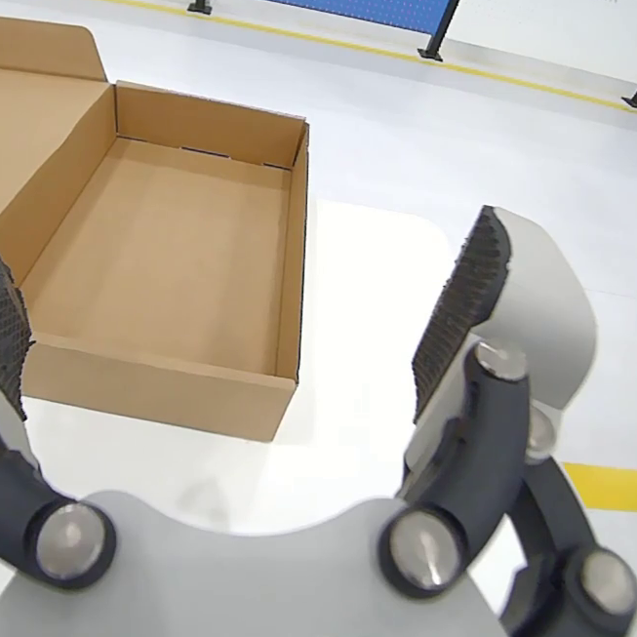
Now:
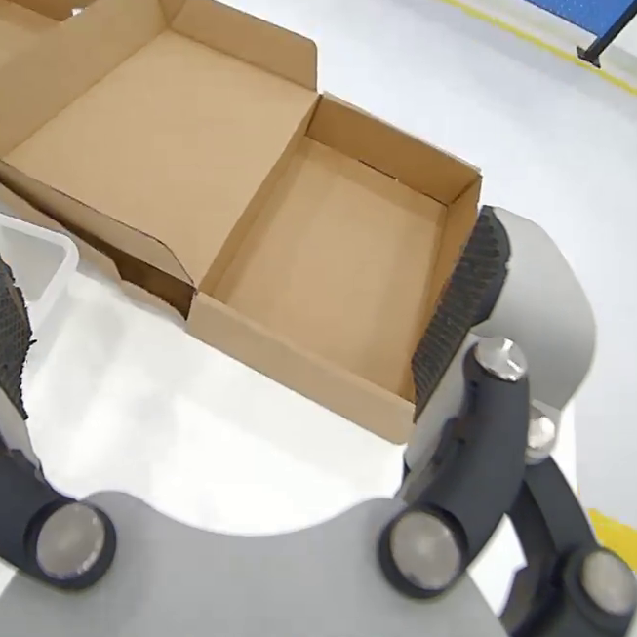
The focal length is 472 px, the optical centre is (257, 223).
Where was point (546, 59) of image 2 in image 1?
[392, 64]
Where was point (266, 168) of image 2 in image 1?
[41, 160]
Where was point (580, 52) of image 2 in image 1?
[421, 52]
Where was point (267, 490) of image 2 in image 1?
hidden
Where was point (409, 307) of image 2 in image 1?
[260, 277]
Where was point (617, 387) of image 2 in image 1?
hidden
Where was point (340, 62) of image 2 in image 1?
hidden
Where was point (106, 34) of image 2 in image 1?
out of view
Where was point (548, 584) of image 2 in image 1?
on the gripper
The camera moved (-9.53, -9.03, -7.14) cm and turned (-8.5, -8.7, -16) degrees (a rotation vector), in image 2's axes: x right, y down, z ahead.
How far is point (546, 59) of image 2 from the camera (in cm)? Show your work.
In image 1: (392, 64)
Lens distortion: too large to triangulate
Depth by eye ≈ 223.2 cm
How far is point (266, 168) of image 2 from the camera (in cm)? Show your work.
In image 1: (41, 160)
Lens distortion: small
Without the rotation = (41, 160) rotated by (8.5, 8.7, 16) degrees = (150, 45)
Shift in y = 45 − 168 = -123 px
Pixels from centre = 45 − 223 = -178 px
Depth = (focal length × move down − pixels from centre × move ahead) / shift = (472 × (-9.03) − (-178) × (-7.14)) / (-123) = (-4262.16 − 1270.92) / (-123) = -5533.08 / (-123) = 45.0 cm
